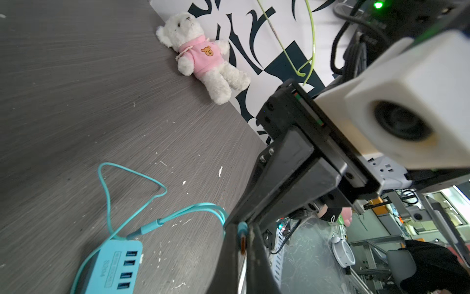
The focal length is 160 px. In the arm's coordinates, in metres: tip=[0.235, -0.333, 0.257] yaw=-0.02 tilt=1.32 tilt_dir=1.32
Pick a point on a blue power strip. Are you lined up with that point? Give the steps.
Blue power strip: pixel (111, 276)
Where the gripper would land, going straight down: (128, 274)
Offset right in the picture ≈ -0.018 m
Offset up in the picture ≈ -0.003 m
Picture right, in the arm's axes = (cos(yaw), sin(yaw)) = (cos(-0.02), sin(-0.02)) = (1.000, -0.020)
Picture up, in the arm's axes = (-sin(yaw), cos(yaw)) = (0.020, 1.000)
Move = offset right * picture right + offset up * picture up = -0.018 * (1.000, -0.020) + (-0.003) * (0.020, 1.000) = (-0.018, -0.003) m
New position = tip + move = (0.235, -0.333) + (-0.018, -0.003) = (0.217, -0.336) m
Length of the move = sqrt((-0.018)^2 + (-0.003)^2) = 0.018 m
Lined up (within 0.02 m)? 0.018 < 0.02, so yes
